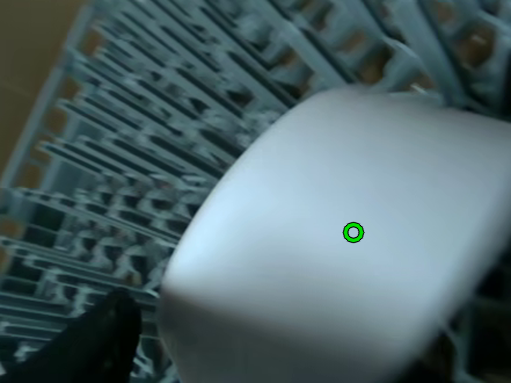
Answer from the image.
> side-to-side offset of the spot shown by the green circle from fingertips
Right by 2.7 centimeters.
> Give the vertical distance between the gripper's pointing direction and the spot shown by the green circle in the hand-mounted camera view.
Up by 3.0 centimeters.
